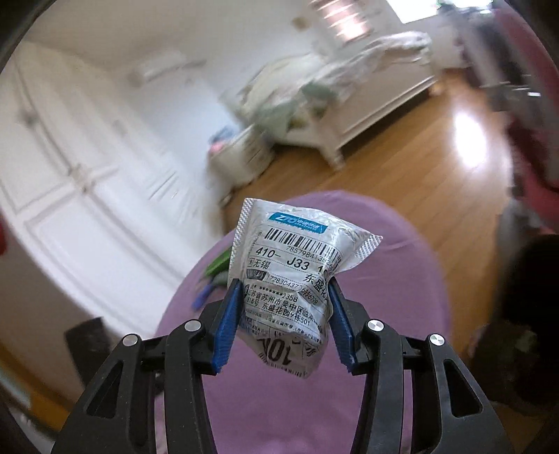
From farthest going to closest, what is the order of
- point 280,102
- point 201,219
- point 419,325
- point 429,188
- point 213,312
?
point 280,102 → point 201,219 → point 429,188 → point 419,325 → point 213,312

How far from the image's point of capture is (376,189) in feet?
4.062

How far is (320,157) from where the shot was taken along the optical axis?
2.015 meters

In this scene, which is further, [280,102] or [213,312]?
[280,102]

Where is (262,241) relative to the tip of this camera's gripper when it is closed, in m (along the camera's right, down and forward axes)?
(-0.012, -0.032, -0.008)

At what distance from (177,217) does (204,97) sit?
7.826ft

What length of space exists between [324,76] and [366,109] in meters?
0.431

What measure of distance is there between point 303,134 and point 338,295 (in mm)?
1984

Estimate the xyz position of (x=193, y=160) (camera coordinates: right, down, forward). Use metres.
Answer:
(-1.115, -0.923, 2.484)

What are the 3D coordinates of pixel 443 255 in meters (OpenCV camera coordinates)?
(0.665, 0.091, 0.699)

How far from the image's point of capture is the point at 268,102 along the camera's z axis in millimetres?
2762

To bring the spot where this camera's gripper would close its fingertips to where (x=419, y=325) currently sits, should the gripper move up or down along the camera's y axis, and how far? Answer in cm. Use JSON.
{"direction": "down", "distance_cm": 5.6}

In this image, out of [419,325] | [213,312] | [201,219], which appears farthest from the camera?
[201,219]

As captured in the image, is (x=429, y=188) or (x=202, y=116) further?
(x=202, y=116)

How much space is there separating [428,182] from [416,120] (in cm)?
94.5

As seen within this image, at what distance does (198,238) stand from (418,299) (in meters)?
1.365

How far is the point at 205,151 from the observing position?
2620mm

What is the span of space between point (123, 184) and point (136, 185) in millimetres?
131

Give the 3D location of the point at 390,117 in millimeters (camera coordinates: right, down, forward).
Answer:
(1099, -1166, 1755)

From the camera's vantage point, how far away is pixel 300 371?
0.323ft

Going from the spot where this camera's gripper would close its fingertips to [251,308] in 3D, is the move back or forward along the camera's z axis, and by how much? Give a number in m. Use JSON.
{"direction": "back", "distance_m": 0.024}

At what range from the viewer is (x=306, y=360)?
97 millimetres

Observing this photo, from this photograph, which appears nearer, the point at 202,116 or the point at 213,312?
the point at 213,312

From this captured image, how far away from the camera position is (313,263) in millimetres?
110

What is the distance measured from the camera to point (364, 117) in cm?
149.6

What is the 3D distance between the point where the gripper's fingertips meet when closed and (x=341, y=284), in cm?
16.8

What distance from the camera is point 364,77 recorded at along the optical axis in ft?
4.277
